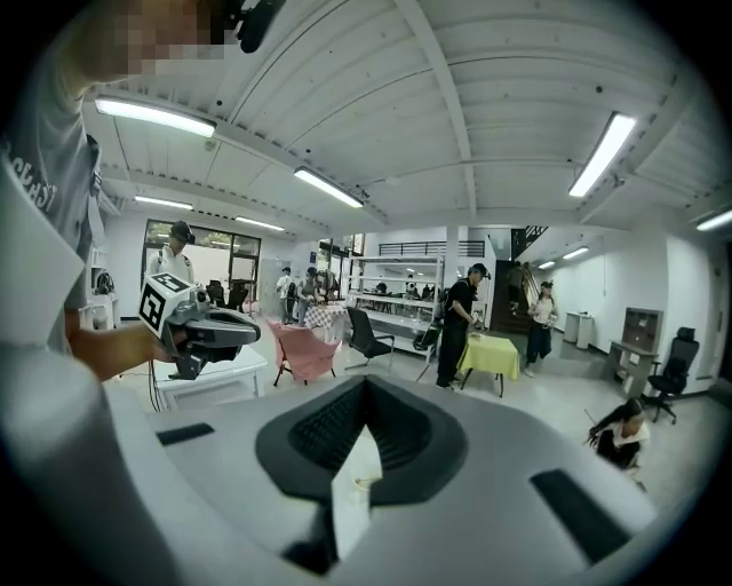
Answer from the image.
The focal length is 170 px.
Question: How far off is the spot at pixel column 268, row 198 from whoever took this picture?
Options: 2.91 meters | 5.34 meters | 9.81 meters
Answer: 2.91 meters

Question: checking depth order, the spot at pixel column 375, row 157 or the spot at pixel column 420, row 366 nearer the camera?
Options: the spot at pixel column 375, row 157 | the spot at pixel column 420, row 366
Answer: the spot at pixel column 375, row 157

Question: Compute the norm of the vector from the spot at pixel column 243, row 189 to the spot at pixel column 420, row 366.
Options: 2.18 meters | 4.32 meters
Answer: 4.32 meters

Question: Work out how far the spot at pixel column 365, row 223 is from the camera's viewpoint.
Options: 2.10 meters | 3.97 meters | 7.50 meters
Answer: 3.97 meters

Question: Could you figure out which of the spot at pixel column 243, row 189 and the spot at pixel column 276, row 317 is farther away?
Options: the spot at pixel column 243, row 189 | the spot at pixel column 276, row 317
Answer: the spot at pixel column 276, row 317

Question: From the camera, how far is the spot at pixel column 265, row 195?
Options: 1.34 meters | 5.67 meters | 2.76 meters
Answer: 2.76 meters

